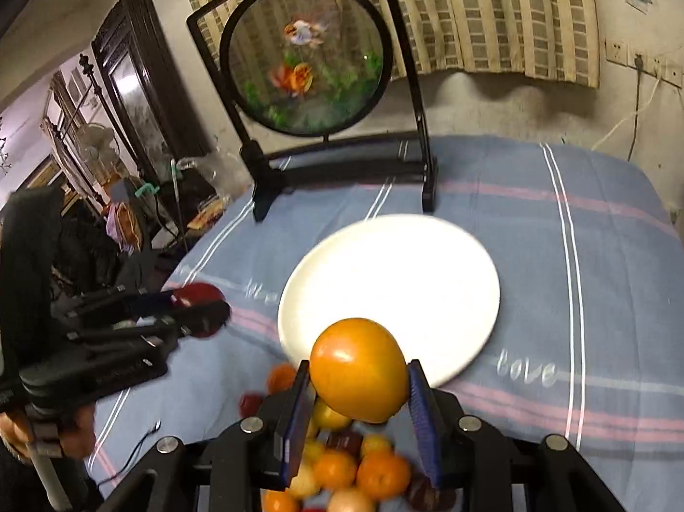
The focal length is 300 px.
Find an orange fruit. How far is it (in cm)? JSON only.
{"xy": [359, 384], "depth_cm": 9.7}
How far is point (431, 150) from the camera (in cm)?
55.8
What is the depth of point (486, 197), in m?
0.419
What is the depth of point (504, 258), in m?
0.343
